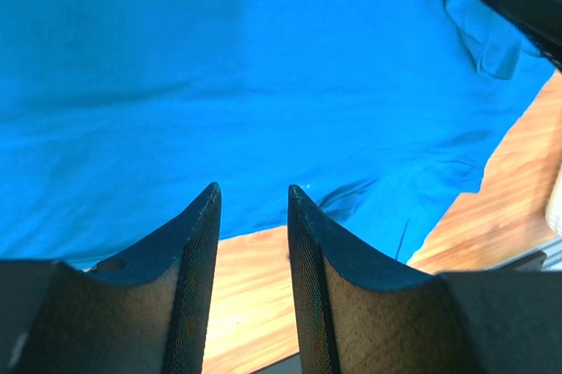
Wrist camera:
1. What's the approach-axis offset to the fabric at (x=137, y=56) from the fingertips?
a. 5.4 centimetres
b. 8.7 centimetres
b.
2. Right or left: which way to slide the gripper toward the fabric at (x=137, y=56)?
a. right
b. left
b.
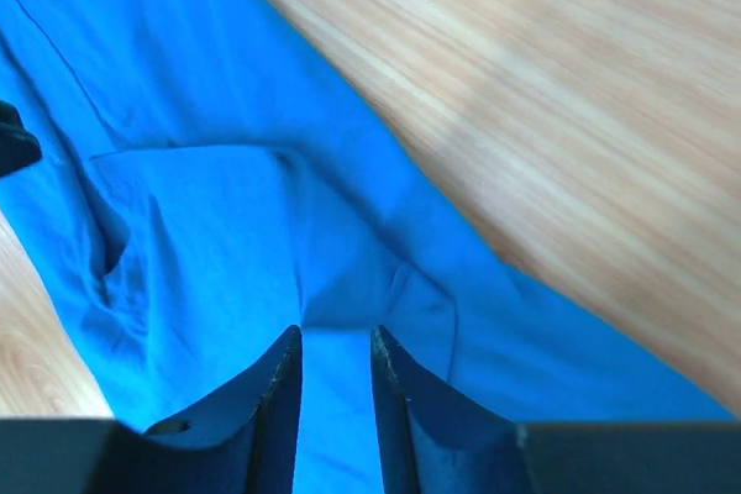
3. What's the approach-axis offset to the blue cloth at (x=217, y=200) from the fingertips?
a. 3.6 centimetres
b. 2.0 centimetres
c. 6.7 centimetres
c.
4. Right or left: which way to slide the gripper toward the blue cloth at (x=217, y=200)?
a. left
b. right
a.
